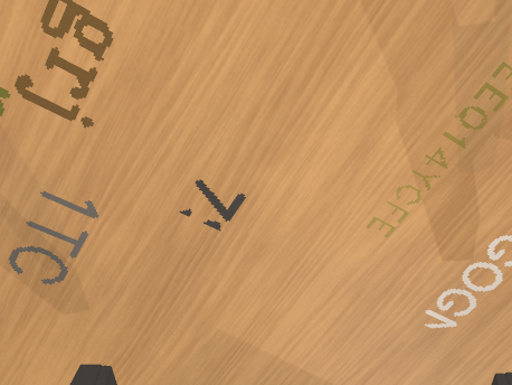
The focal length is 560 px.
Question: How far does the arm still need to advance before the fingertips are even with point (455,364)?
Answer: 0.8 in.

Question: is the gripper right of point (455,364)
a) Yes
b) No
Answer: b

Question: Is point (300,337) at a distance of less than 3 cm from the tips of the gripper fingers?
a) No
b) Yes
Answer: b

